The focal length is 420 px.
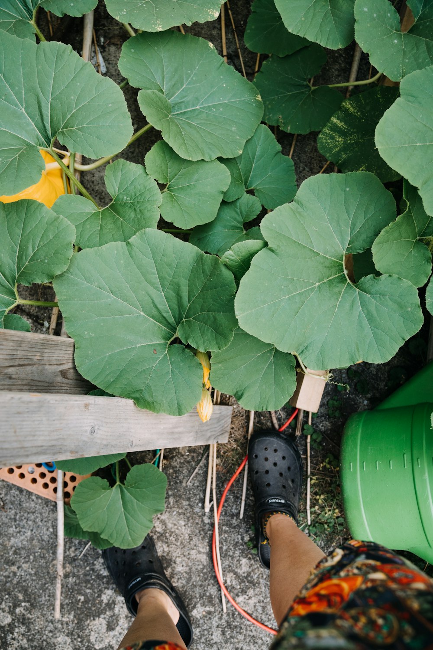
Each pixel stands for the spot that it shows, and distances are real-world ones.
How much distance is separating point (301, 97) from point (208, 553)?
233 cm

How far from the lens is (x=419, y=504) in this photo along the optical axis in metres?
1.60

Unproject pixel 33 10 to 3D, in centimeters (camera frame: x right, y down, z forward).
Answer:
(-71, -122, 163)

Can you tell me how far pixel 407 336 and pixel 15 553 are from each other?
7.49 ft

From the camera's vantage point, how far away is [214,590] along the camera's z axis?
2211mm

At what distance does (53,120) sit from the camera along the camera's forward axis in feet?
4.97

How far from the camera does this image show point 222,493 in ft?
7.40

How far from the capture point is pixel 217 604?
2.20m

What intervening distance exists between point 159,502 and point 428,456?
115 cm

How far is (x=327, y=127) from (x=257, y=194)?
0.41m

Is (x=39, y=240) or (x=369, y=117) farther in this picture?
(x=369, y=117)

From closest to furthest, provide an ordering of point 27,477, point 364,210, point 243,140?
point 364,210
point 243,140
point 27,477

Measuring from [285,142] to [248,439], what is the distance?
1.56m

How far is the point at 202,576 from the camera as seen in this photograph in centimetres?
222

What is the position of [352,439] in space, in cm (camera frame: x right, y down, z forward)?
(63, 53, 192)

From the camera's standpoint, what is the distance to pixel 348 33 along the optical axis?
5.20ft

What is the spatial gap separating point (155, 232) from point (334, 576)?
1120 millimetres

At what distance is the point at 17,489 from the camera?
89.5 inches

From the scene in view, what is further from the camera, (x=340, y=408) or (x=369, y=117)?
(x=340, y=408)

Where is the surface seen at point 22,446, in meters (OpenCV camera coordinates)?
(-0.54, 0.34, 1.15)

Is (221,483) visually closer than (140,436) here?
No

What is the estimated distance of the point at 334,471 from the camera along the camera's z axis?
2221mm

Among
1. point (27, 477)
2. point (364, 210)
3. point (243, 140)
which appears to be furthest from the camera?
point (27, 477)
